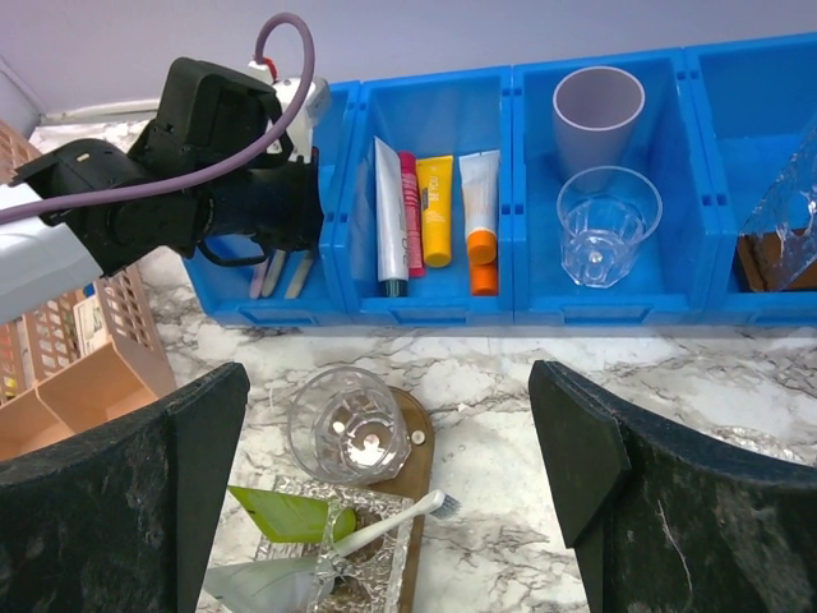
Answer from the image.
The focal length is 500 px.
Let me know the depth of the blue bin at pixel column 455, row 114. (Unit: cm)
53.1
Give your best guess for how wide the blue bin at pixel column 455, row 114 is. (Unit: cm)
14.8
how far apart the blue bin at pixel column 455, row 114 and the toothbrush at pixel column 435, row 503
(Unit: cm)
40.7
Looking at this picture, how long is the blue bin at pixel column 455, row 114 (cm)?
24.9
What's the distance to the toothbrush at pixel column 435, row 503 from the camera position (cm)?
26.9
